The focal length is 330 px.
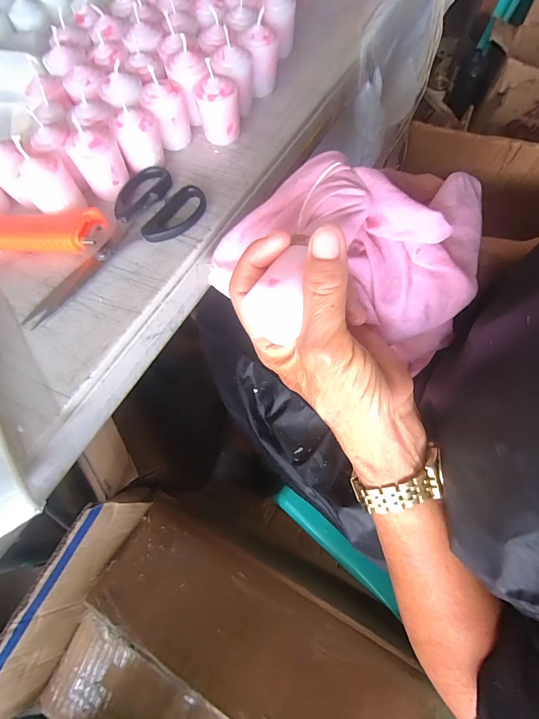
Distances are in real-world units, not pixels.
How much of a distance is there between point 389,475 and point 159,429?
0.796 metres

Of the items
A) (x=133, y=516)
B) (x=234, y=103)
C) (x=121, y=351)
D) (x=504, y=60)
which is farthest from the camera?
(x=504, y=60)

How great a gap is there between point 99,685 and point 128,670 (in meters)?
0.034

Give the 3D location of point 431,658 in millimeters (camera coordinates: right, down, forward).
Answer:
(94, 173, 192)

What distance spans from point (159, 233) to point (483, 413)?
25.5 cm

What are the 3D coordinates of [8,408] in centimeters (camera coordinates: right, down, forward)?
(-17.8, 3.3, 22.5)

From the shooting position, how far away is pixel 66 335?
0.247 meters

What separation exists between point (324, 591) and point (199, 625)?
0.477ft

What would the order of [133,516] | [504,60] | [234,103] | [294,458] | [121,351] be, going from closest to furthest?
[121,351]
[234,103]
[294,458]
[133,516]
[504,60]

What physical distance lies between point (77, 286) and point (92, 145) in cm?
11.0

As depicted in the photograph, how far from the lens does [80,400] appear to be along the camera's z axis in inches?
9.23

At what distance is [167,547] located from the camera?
395mm

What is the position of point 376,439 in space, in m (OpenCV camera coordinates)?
(0.055, 0.041, 0.172)

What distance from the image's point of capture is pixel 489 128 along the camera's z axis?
45.18 inches

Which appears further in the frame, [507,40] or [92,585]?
[507,40]

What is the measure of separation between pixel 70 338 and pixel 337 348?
0.202 meters

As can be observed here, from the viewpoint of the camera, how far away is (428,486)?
17.9 cm

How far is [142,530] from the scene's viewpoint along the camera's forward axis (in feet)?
1.340

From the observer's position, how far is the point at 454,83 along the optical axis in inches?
48.36

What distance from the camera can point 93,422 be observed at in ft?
0.828

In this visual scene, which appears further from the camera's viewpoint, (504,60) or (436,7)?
(504,60)

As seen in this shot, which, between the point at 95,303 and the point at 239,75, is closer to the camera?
the point at 95,303

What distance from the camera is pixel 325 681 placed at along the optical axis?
1.067 feet
